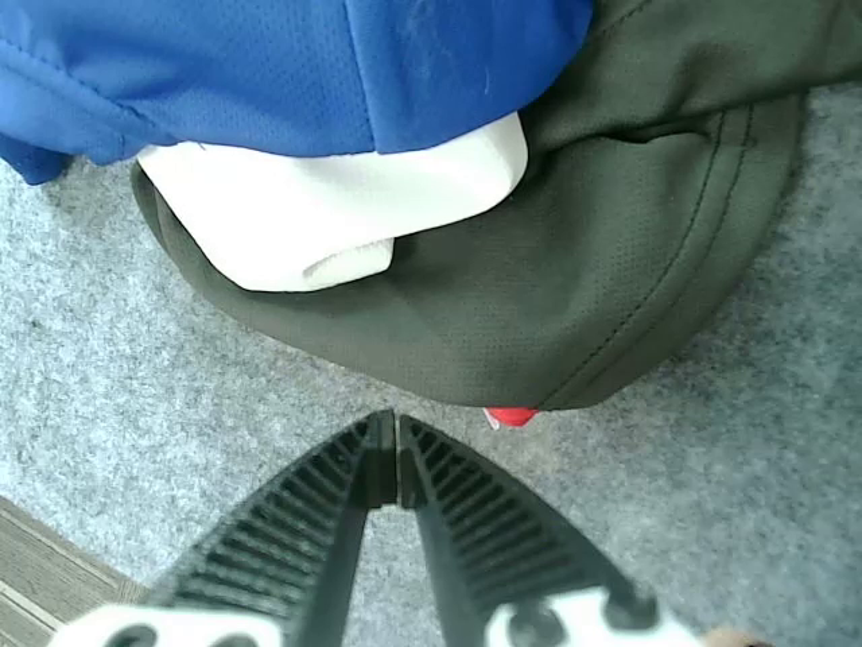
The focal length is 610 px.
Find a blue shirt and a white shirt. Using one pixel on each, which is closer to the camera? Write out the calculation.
Blue shirt: pixel (338, 69), depth ≈ 10.9 cm
White shirt: pixel (338, 202), depth ≈ 14.2 cm
Depths: 10.9 < 14.2
Answer: blue shirt
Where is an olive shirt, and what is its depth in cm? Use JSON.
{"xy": [606, 270], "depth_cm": 14.2}
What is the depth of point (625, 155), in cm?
14.6
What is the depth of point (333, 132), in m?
0.118
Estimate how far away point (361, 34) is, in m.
0.106
